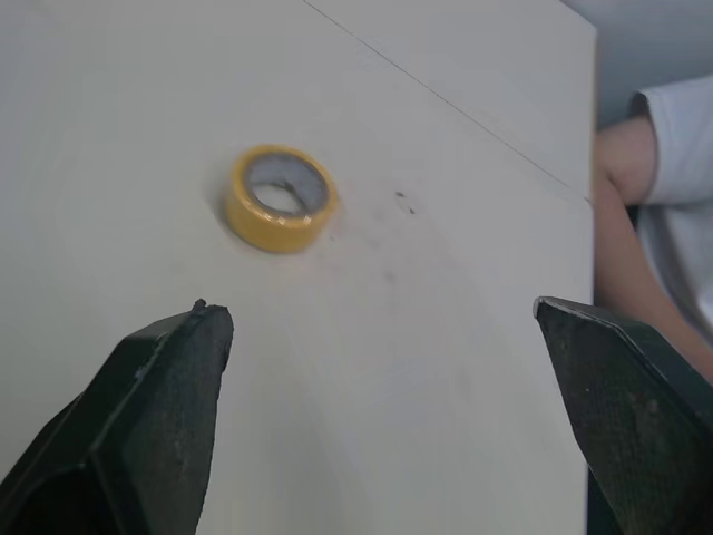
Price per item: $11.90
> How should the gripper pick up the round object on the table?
Close the fingers gently on opposite sides of its outer edge, then lift it straight up.
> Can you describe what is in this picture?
A roll of yellow tape sits on a white tabletop between two dark gripper fingers, with part of a person's arm and white clothing at the right edge.
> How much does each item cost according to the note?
Each item costs $11.90.
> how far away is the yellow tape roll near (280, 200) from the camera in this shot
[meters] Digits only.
0.192
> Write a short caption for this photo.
Gripper above a tape roll
